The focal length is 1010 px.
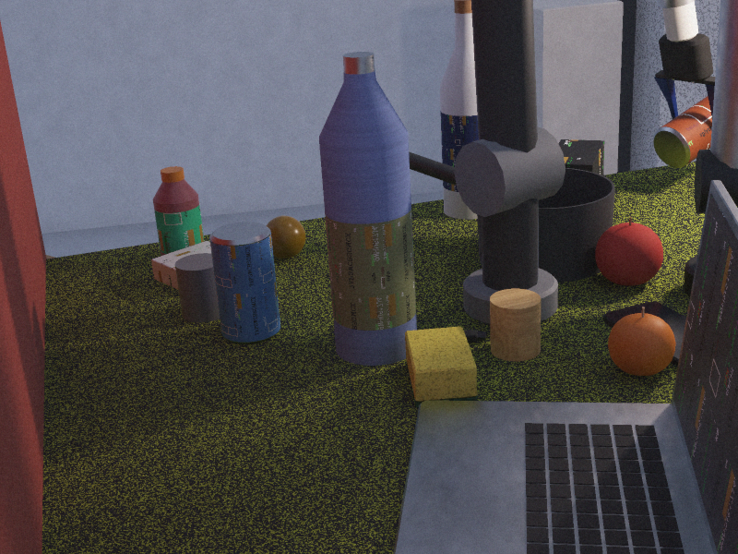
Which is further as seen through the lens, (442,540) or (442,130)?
(442,130)

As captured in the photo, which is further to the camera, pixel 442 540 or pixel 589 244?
pixel 589 244

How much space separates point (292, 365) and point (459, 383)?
0.196 m

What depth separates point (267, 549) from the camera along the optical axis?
2.539ft

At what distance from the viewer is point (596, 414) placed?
2.975ft

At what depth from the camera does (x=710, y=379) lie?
773 mm

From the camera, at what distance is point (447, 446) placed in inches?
34.32

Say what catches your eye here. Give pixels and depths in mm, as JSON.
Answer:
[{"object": "plug", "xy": [474, 335], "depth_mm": 1076}, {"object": "bottle", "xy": [177, 212], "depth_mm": 1317}, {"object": "cylinder", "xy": [515, 324], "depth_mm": 1019}, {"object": "can", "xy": [684, 136], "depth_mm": 1438}]

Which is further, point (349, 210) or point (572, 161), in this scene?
point (572, 161)

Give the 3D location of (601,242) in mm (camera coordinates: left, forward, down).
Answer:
(-271, 1182, -40)

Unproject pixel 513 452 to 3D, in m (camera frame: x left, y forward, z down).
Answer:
(-0.122, 0.856, 0.149)

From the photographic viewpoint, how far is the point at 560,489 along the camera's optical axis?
0.801 metres

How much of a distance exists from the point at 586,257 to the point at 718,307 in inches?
17.54

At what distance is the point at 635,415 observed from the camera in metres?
0.900

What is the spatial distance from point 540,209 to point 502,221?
0.113 meters

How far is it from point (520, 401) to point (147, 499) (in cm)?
35.5

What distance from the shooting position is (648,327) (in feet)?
3.164

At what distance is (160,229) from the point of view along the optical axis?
1.335m
